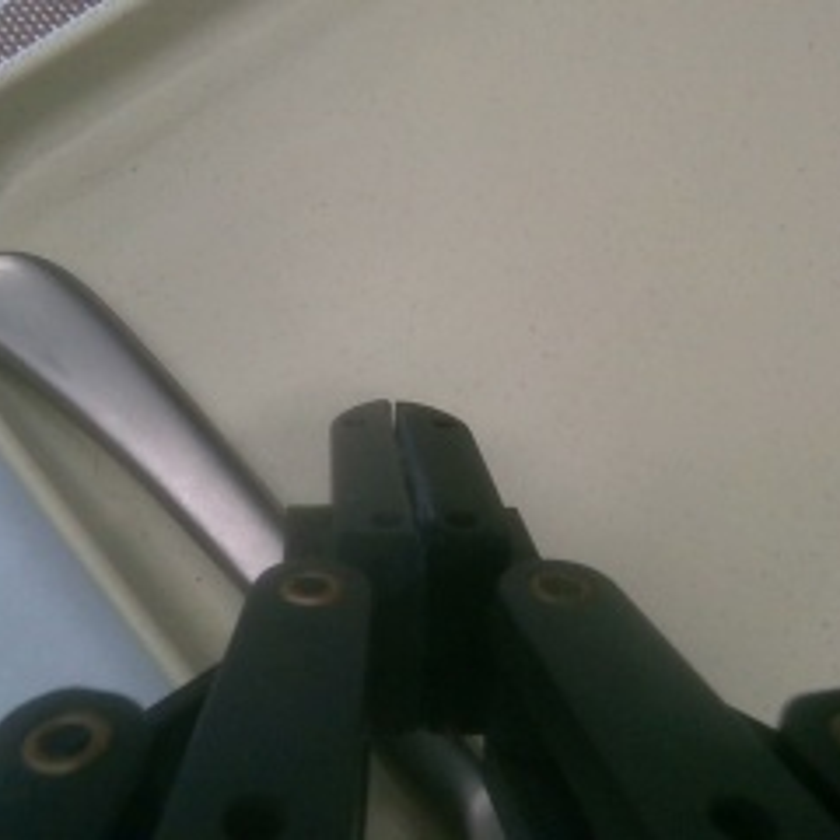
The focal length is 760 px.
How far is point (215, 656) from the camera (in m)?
0.103
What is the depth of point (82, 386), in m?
0.116
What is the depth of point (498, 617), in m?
0.070
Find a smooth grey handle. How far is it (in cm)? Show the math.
Position in the image: (33, 320)
Opposite edges: (99, 438), (161, 368)
Apparent span = √((161 − 99)² + (438 − 368)²) = 94 px
Real span ≈ 1.4 cm
Distance from the camera = focal length × real span / apparent span = 760 × 1.4 / 94 = 11.3 cm
